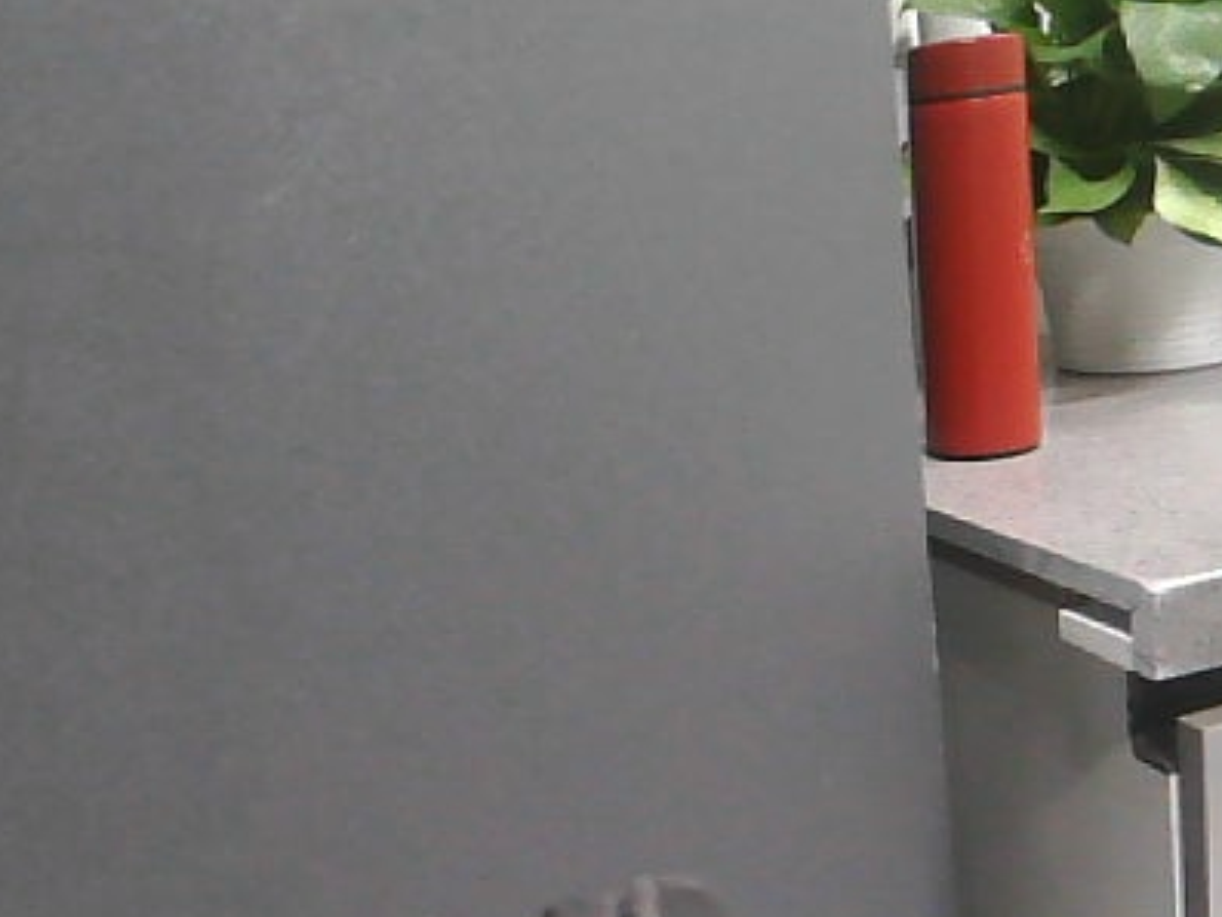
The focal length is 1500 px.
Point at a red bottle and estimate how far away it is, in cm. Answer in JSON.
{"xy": [974, 241], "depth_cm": 92.5}
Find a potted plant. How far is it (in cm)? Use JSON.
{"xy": [1158, 56], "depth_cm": 107.3}
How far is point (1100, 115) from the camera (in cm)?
112.5
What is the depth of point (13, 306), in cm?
45.1
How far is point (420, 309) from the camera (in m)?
0.510
